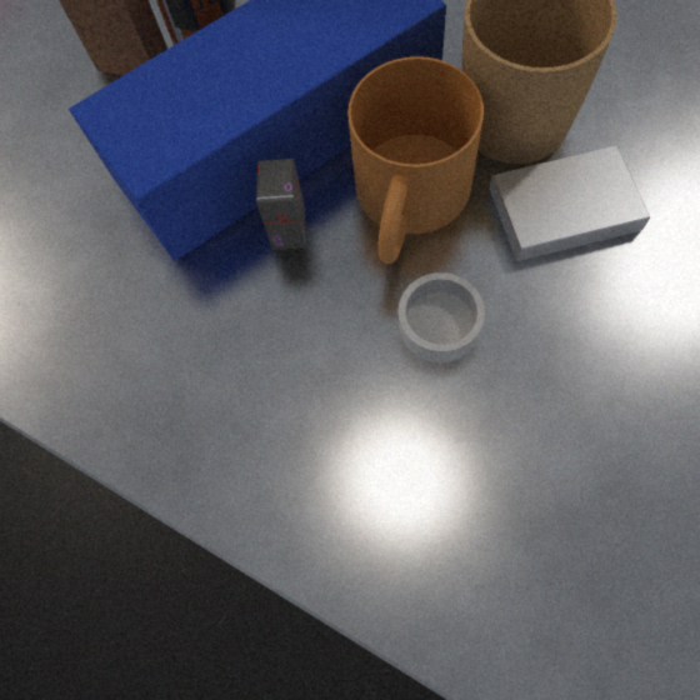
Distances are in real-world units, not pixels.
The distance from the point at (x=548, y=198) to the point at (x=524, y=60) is 0.104 metres.
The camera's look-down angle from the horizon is 69 degrees.
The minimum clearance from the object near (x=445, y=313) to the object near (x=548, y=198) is 0.039 metres.
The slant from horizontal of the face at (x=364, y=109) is 90 degrees.
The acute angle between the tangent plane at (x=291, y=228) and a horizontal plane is 90 degrees.
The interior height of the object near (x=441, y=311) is 0.016 metres.
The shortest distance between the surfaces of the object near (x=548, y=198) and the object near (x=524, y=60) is 0.010 metres.
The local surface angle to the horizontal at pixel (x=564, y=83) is 88 degrees.
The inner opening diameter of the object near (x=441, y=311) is 0.040 metres.
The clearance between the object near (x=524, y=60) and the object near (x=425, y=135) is 0.006 metres.
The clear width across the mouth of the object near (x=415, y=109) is 0.071 metres.
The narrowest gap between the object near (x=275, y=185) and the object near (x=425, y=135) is 0.034 metres.
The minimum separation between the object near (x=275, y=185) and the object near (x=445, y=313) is 0.073 metres.
